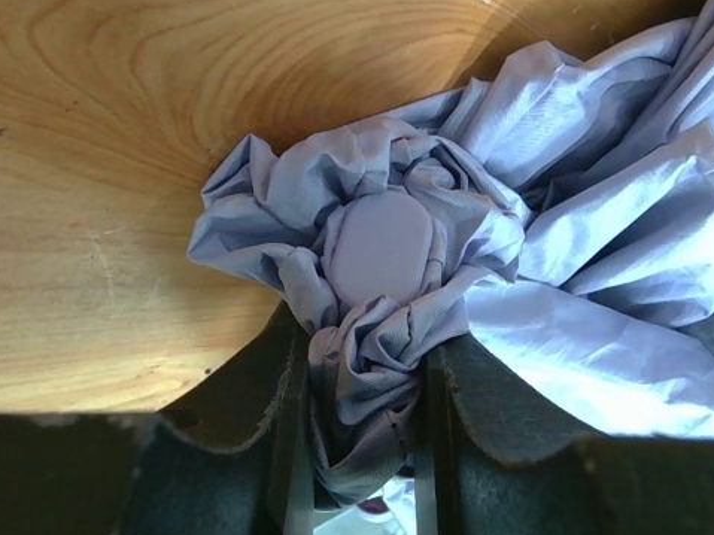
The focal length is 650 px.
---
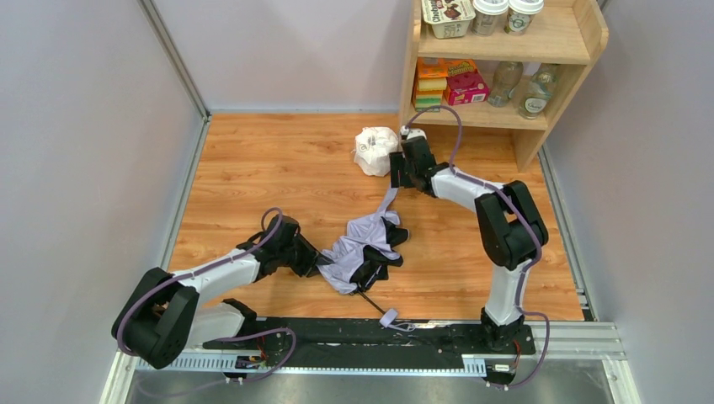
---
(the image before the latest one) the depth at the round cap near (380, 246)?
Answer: Approx. 4.5 in
